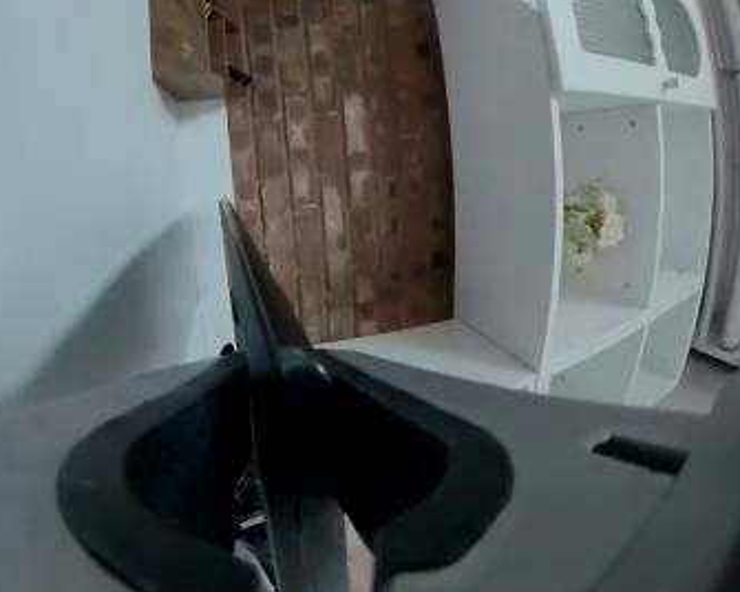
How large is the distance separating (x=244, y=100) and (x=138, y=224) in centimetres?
39.8

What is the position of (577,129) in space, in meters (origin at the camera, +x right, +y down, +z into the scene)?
(0.494, -0.336, 0.681)

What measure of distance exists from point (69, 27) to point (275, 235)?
0.532 meters

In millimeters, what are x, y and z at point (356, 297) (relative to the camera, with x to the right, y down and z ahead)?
(-28, 3, 753)

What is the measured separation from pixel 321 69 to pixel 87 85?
520 millimetres

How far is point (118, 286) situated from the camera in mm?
225

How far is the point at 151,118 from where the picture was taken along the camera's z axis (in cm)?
28.9

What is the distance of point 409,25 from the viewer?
0.587 m

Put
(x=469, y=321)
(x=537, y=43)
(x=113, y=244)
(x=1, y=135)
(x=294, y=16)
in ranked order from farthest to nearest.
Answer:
(x=469, y=321)
(x=294, y=16)
(x=537, y=43)
(x=113, y=244)
(x=1, y=135)

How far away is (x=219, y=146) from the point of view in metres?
0.468

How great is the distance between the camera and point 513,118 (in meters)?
0.476

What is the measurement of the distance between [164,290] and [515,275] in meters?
0.529

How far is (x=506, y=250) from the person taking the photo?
1.897 feet

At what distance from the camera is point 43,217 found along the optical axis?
123 millimetres

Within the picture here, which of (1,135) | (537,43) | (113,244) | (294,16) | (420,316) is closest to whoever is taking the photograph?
(1,135)

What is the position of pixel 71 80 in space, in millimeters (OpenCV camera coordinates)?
(-190, -131, 127)

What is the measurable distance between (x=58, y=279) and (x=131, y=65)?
0.239m

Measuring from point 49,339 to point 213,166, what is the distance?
1.399 ft

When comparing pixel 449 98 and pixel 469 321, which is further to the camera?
pixel 469 321

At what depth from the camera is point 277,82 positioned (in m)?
0.532

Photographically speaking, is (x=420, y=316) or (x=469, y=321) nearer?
(x=469, y=321)

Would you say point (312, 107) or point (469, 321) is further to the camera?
point (469, 321)

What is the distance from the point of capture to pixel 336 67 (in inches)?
22.20
